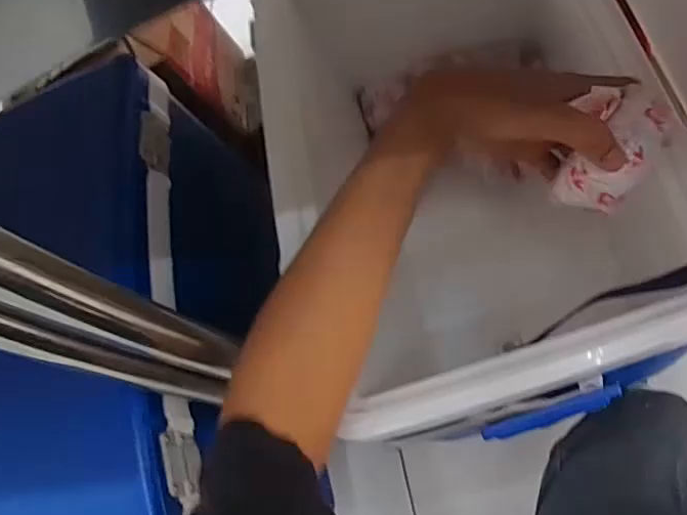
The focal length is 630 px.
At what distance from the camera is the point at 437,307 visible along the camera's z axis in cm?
69.2

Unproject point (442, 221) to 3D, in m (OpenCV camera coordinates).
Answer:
(0.114, -0.042, 0.720)

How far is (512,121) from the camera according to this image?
0.349 metres

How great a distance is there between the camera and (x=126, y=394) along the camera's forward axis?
1.588ft

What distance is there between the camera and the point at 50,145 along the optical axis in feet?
1.670

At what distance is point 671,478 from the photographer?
0.491m

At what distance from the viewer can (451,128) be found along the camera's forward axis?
35.8cm

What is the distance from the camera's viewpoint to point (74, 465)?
47.7cm

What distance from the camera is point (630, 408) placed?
523mm

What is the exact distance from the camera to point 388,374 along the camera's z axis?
678mm
